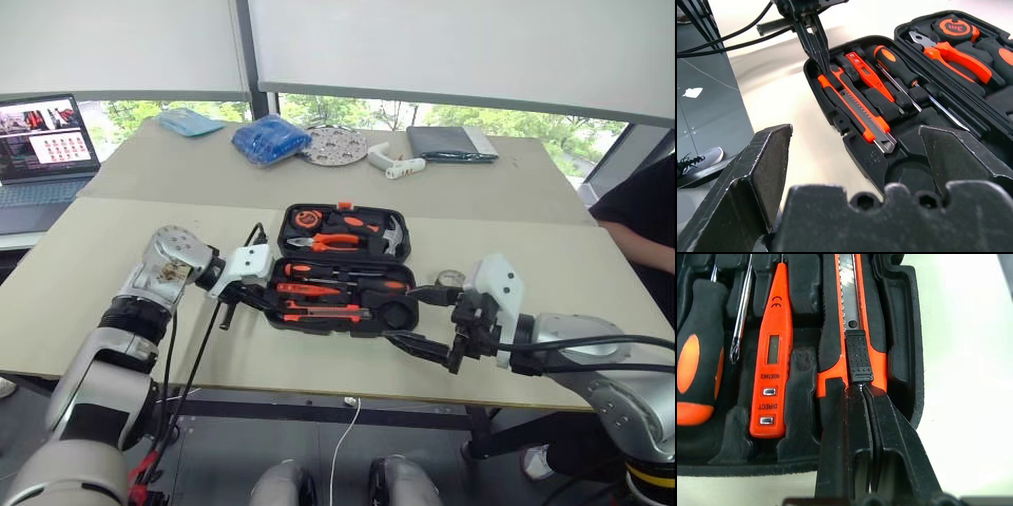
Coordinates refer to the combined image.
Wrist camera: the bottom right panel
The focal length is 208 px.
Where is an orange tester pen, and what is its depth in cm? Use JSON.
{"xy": [771, 358], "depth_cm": 10.5}
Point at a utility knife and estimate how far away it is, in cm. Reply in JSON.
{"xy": [853, 316], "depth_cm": 11.5}
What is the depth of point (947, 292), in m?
0.148
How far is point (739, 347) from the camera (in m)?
0.113
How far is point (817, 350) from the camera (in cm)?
12.3
